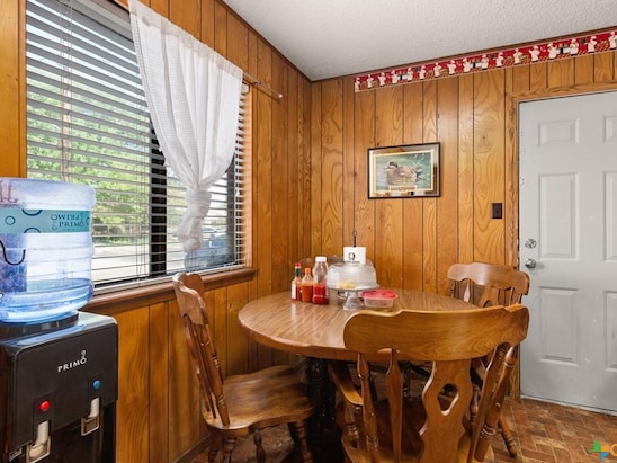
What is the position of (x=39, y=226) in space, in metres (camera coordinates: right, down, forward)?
(-0.70, -0.01, 0.97)

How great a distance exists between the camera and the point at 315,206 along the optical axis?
311 cm

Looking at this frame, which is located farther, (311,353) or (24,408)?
(311,353)

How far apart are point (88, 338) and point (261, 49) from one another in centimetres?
213

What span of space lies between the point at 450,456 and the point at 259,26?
2.44m

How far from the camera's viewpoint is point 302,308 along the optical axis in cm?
178

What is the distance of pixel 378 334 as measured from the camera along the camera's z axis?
0.92m

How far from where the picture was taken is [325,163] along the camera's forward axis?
307cm

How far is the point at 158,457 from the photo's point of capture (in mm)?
1648

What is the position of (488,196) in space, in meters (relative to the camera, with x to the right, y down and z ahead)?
(1.31, -0.25, 2.53)

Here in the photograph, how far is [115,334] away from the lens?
100cm

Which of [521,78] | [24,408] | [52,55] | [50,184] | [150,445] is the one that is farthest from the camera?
[521,78]

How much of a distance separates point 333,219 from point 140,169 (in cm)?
171

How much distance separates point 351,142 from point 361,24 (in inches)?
36.8

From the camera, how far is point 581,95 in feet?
7.45

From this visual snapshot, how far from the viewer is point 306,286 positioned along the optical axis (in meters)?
1.94

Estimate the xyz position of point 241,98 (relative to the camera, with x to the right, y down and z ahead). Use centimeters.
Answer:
(-43, -85, 231)

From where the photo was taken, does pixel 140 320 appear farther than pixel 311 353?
Yes

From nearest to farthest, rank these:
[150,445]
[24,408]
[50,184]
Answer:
1. [24,408]
2. [50,184]
3. [150,445]

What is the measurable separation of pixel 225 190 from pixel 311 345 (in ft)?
4.37

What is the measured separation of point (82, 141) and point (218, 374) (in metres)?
1.03

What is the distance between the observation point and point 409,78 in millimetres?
2749

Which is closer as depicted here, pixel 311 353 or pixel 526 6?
pixel 311 353
